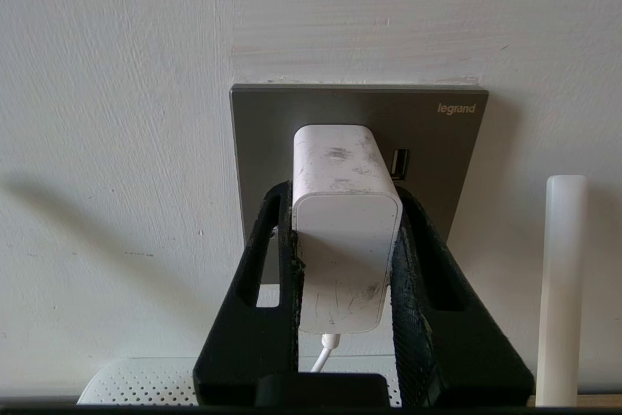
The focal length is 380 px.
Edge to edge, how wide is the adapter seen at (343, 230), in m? The width across the adapter seen at (343, 230) works out to 0.029 meters.
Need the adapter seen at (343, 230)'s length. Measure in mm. The maximum extent of the adapter seen at (343, 230) is roughly 70 millimeters.
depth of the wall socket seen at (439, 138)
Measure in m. The distance from the camera to the wall socket seen at (439, 138) is 0.138 meters.
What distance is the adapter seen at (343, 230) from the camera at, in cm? The estimated depth of the adapter seen at (343, 230) from the camera is 10.4 centimeters.
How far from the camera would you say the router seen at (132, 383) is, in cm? The camera is separated from the router seen at (132, 383) by 19.5 centimeters.
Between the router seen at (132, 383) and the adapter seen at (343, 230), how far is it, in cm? As the crow flies, the adapter seen at (343, 230) to the router seen at (132, 383) is 16.1 centimeters.
